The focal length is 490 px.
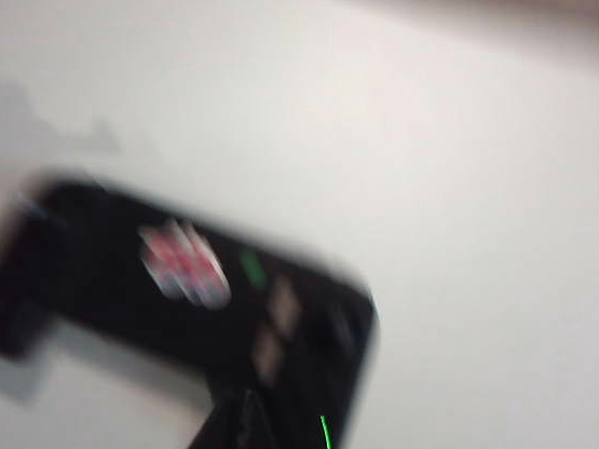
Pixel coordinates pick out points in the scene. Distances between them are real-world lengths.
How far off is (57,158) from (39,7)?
11.7cm

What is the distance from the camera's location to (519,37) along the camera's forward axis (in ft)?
1.05

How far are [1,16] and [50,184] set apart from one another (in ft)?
0.52

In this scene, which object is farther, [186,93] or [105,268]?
[186,93]

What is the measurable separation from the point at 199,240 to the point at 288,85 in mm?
121

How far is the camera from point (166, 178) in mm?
319

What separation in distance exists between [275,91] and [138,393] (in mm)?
208

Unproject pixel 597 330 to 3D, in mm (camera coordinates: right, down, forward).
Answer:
(168, 60, 283)

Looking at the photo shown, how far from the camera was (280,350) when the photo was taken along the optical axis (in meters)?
0.26

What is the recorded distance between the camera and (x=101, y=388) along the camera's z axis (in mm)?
293

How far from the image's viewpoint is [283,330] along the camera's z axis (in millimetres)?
264

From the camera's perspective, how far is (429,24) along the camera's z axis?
0.33 m

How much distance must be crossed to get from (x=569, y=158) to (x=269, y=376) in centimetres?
22.1

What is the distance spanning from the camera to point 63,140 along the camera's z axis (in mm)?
329

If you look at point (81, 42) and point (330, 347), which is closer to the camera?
point (330, 347)

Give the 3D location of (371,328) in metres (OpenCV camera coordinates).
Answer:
(0.038, 0.054, 0.258)

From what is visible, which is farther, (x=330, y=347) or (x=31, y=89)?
(x=31, y=89)

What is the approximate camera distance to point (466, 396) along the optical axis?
279mm

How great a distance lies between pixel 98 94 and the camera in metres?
0.33

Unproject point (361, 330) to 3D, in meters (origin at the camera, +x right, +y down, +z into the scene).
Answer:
(0.032, 0.055, 0.253)

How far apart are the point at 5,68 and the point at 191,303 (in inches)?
8.84
